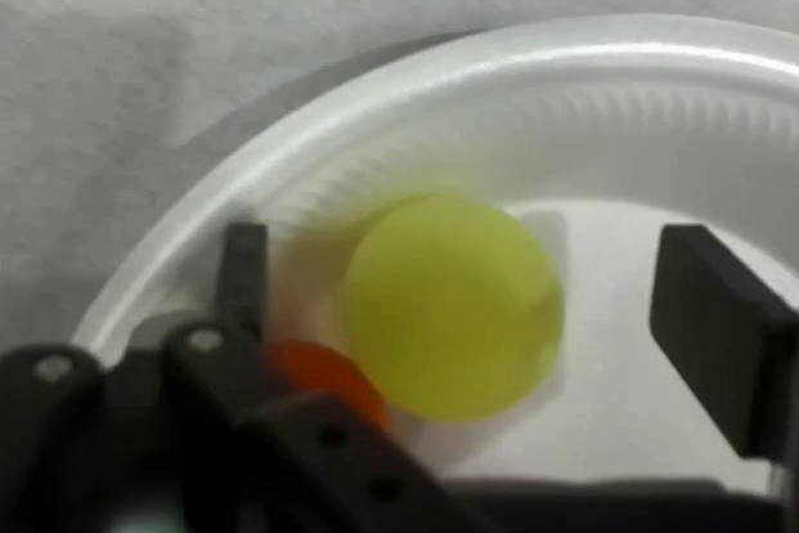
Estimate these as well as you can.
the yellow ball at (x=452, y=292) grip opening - 3.9 cm
